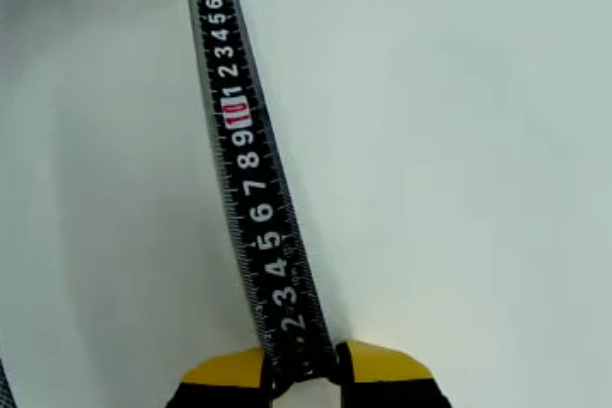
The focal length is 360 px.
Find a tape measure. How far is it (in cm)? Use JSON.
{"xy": [261, 219], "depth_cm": 12.0}
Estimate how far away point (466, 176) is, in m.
0.14
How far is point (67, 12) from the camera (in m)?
0.17
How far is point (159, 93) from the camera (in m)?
0.15
